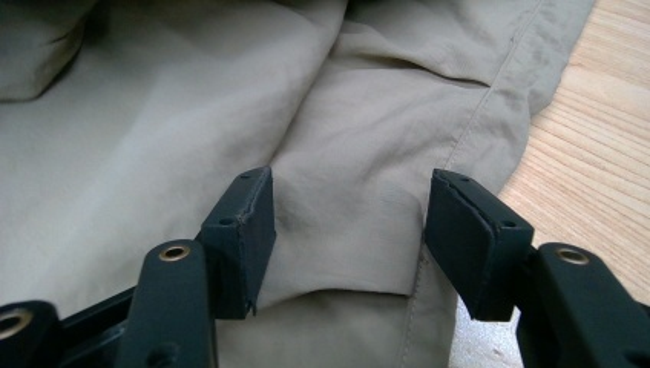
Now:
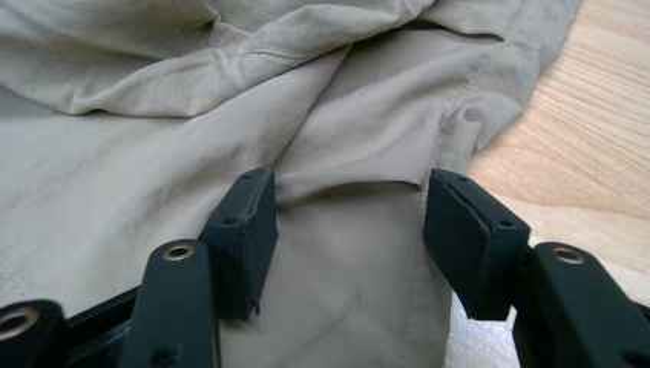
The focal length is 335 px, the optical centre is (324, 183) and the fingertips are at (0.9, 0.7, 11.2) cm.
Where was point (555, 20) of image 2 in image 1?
[546, 63]
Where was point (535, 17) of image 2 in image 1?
[524, 60]
